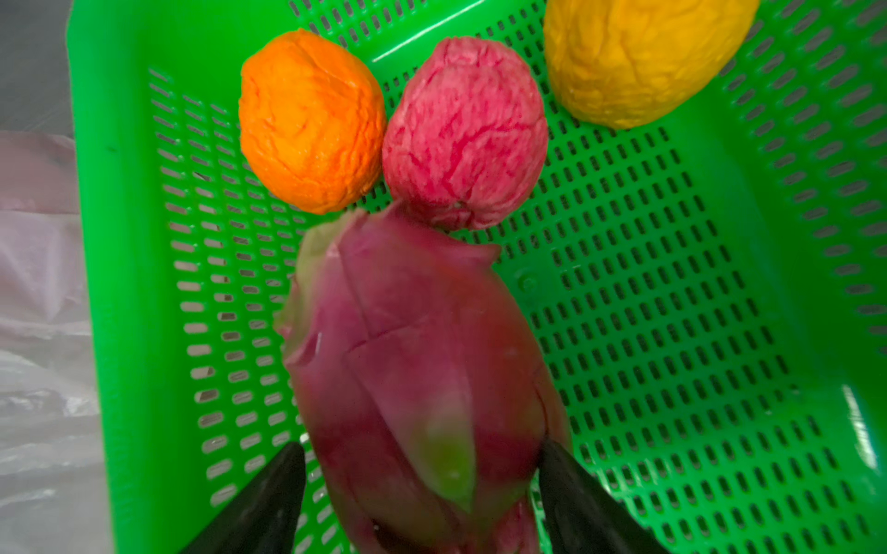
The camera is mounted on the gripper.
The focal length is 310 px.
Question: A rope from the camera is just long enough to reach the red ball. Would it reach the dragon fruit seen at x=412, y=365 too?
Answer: yes

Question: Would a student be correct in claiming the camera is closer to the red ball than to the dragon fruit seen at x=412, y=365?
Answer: no

